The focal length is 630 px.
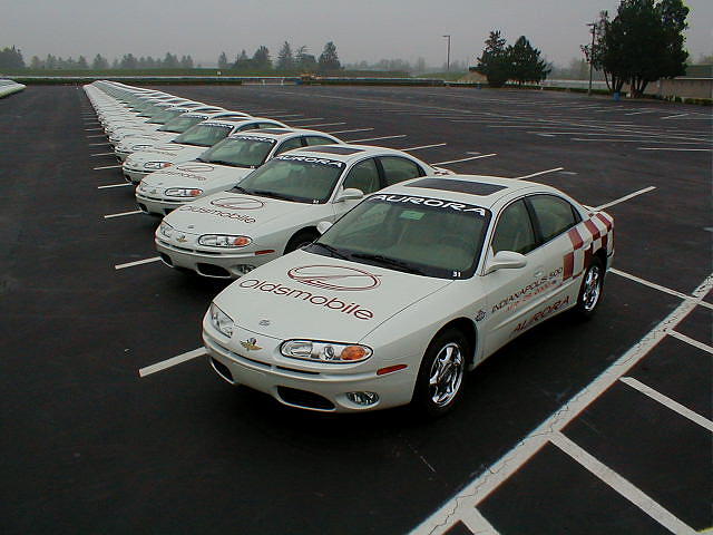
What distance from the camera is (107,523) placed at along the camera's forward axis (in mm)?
3365

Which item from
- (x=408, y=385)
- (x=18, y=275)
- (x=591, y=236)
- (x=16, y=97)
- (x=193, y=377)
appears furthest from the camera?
(x=16, y=97)

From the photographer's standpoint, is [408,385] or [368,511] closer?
[368,511]

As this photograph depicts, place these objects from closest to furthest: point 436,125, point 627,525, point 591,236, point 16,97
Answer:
point 627,525 < point 591,236 < point 436,125 < point 16,97

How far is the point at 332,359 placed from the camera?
12.9 feet

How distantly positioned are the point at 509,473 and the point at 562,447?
0.51 meters

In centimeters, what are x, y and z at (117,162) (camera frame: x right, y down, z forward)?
(-660, -291, 1736)

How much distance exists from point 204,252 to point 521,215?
10.7ft

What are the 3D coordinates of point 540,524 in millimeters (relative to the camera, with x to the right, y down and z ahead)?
(1001, 1395, 3416)

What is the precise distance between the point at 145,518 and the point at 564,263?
4056 millimetres

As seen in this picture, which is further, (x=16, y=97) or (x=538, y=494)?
(x=16, y=97)

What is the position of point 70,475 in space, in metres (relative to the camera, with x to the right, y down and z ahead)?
(-1.71, 1.25, 3.77)

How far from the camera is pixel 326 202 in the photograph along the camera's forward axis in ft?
24.3

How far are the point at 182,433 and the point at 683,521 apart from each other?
310 centimetres

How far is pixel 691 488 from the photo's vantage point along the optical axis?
3.75 metres

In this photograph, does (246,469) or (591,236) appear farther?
(591,236)

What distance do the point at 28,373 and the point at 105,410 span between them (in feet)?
3.31

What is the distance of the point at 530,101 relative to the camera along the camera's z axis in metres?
51.0

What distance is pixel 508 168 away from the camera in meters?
16.6

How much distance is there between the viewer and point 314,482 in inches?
147

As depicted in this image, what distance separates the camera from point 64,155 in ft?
61.6

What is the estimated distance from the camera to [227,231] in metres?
6.71

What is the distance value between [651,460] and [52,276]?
6651mm
